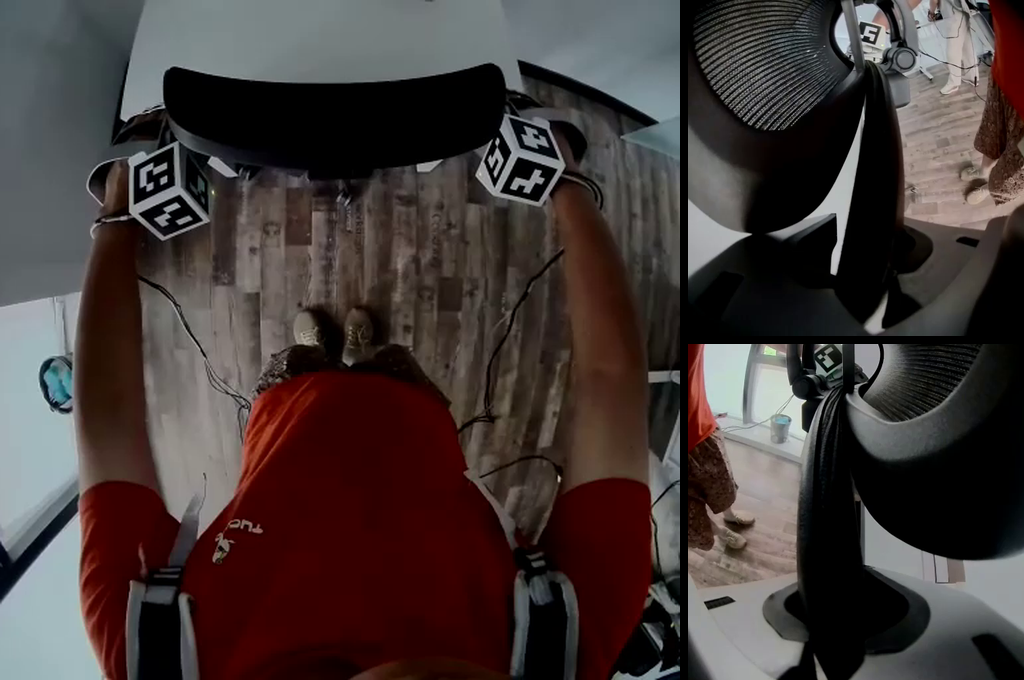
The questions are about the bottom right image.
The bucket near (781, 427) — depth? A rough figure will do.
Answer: 93 centimeters from the camera.
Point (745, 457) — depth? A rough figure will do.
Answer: 86 centimeters from the camera.
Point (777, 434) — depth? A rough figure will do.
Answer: 98 centimeters from the camera.
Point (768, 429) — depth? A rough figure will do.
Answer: 105 centimeters from the camera.
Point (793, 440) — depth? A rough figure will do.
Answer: 118 centimeters from the camera.
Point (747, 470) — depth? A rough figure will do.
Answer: 84 centimeters from the camera.
